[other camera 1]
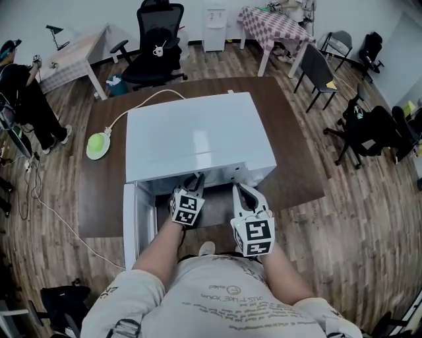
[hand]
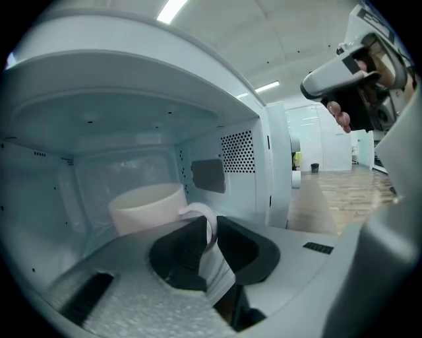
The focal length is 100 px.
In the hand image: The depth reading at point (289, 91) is 2.7 m.
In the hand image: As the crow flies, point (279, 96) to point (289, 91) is 0.5 m.
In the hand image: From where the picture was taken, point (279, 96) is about 2.9 m away.
